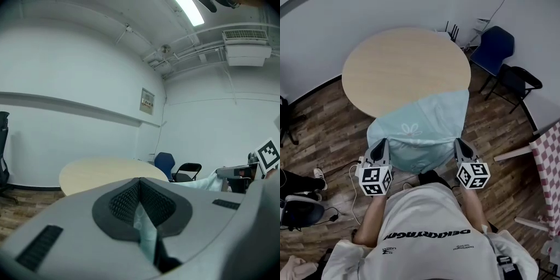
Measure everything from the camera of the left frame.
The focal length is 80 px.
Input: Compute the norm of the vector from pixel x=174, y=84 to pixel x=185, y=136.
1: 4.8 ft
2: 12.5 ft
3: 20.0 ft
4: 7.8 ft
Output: 1
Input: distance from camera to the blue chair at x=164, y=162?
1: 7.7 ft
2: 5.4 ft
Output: 2
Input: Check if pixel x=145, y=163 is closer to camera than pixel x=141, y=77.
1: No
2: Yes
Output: 2
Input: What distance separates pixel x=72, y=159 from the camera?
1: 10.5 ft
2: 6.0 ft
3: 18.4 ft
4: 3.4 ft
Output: 4
